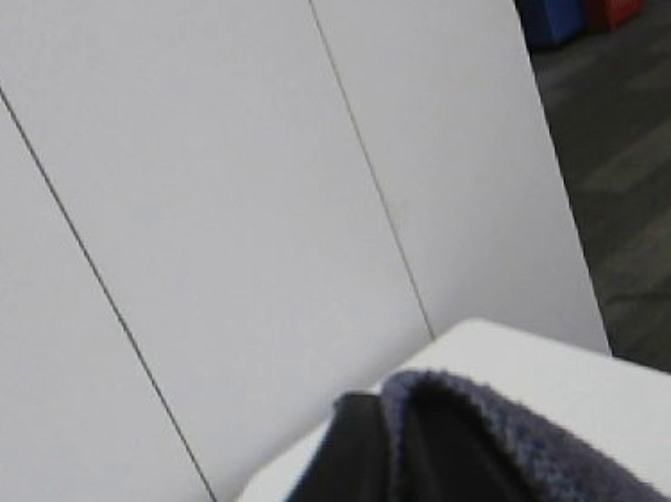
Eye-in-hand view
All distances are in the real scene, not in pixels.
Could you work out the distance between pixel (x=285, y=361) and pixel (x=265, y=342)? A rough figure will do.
0.04 m
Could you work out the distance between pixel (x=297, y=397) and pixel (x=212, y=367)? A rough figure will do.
0.14 m
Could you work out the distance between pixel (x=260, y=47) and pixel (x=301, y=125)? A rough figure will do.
0.11 m
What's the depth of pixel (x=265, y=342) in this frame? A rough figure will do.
1.16 m
